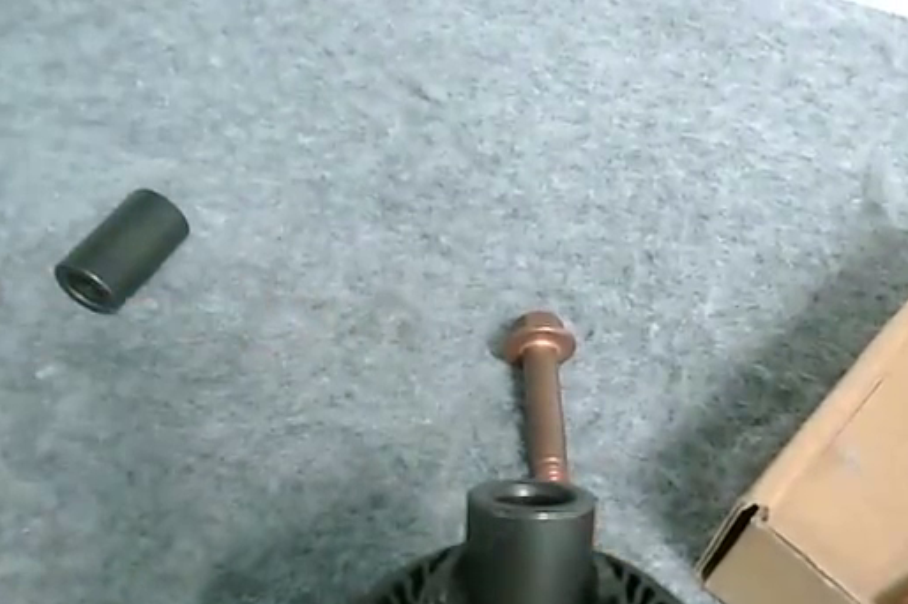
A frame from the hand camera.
the loose sleeve @ column 121, row 249 longest dimension: 37 millimetres
measured distance the loose sleeve @ column 121, row 249 to the cardboard box @ column 815, row 525: 195 millimetres
camera depth of the loose sleeve @ column 121, row 249: 208 millimetres
the black sleeve @ column 529, row 532 vs the cardboard box @ column 815, row 525 nearer: the black sleeve
